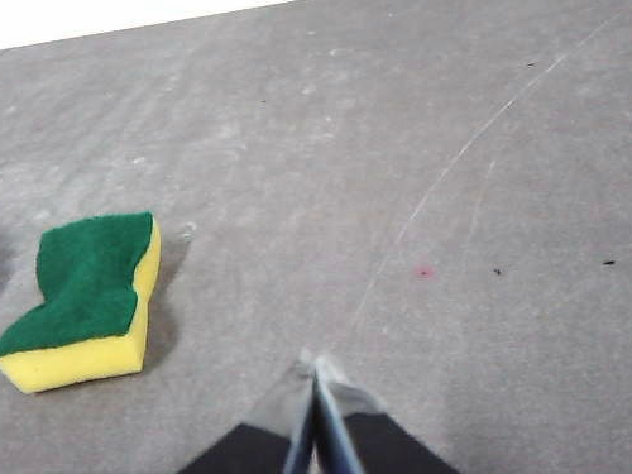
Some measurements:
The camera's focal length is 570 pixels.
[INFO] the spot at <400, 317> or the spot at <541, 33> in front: The spot at <400, 317>
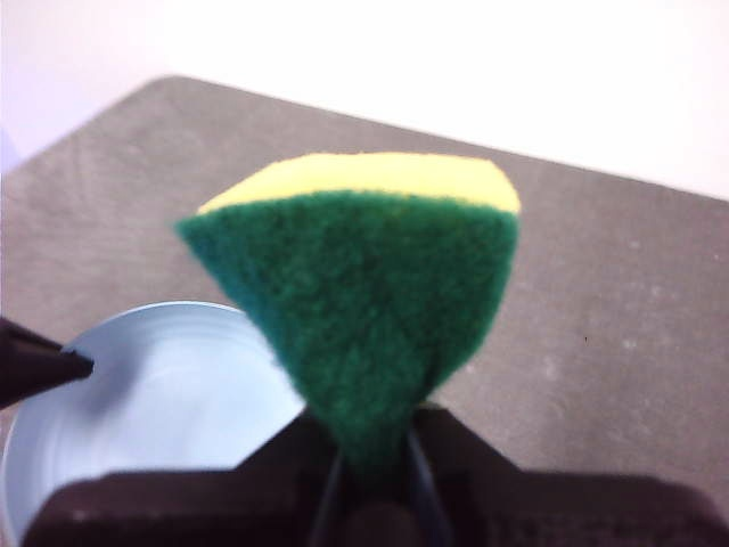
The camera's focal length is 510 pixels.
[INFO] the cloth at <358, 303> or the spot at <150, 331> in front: The cloth at <358, 303>
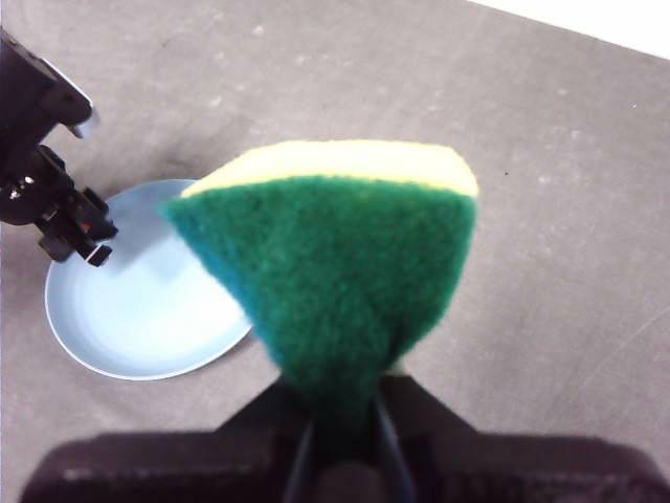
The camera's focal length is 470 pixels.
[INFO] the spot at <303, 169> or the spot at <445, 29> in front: The spot at <303, 169>
